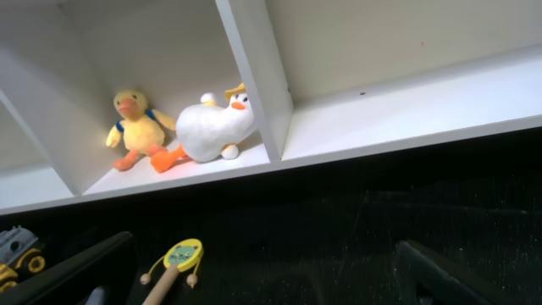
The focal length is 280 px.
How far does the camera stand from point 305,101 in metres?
0.48

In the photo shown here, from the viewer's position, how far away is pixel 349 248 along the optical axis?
29.8 centimetres

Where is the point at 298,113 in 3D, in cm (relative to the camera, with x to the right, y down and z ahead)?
(4.5, -6.5, 43.5)

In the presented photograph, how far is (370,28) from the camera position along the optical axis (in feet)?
1.37

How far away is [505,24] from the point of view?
39.0cm

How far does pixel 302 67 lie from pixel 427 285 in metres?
0.42

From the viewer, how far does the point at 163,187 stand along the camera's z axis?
369 millimetres

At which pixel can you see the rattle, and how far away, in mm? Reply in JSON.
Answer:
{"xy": [179, 257], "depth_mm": 340}

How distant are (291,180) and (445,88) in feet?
0.81

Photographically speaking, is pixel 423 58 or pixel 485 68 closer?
pixel 485 68

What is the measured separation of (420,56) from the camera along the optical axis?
0.43 metres

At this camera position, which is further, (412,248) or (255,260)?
(255,260)

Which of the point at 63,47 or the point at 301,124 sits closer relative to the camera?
the point at 301,124

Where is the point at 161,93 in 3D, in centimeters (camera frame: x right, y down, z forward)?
(-18.8, -10.7, 48.0)

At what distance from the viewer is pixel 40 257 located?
424mm

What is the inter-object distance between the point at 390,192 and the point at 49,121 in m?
0.47

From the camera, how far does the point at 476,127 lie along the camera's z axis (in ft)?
0.87

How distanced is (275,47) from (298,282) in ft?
1.08
